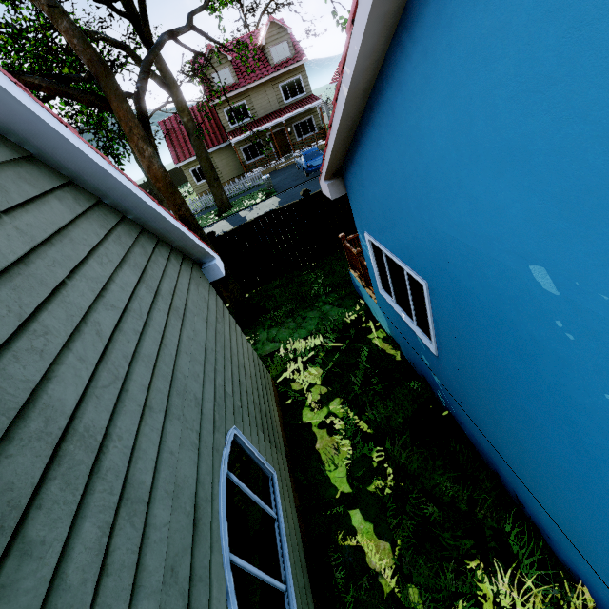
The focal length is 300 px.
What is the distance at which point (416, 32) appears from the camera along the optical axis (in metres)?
2.16

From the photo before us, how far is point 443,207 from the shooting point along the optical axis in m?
2.77

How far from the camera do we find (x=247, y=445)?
393cm

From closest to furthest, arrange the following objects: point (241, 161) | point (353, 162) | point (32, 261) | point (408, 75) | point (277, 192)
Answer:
point (32, 261)
point (408, 75)
point (353, 162)
point (277, 192)
point (241, 161)

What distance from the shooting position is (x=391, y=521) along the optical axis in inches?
178

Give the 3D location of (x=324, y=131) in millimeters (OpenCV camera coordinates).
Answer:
(1746, -14738, 25984)

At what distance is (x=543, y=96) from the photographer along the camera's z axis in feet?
4.97

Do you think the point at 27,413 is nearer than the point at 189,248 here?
Yes

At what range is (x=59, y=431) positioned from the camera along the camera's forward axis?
162 cm

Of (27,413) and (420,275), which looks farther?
(420,275)

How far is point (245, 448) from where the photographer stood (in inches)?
155

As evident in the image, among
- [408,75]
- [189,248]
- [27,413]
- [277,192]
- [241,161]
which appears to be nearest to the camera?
[27,413]

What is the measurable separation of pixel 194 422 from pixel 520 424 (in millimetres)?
3294

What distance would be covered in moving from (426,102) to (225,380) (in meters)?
3.82

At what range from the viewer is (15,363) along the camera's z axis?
156cm

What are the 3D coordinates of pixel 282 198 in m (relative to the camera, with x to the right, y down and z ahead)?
(-1.47, -6.97, 20.00)

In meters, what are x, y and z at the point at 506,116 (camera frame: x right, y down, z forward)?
(1.17, -1.09, 1.76)

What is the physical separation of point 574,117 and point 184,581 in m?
3.40

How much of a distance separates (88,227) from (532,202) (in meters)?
3.39

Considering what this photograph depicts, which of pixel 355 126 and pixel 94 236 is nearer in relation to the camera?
pixel 94 236

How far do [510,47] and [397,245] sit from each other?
278cm

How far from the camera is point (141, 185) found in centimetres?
3897

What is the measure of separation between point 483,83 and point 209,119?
11.3 metres
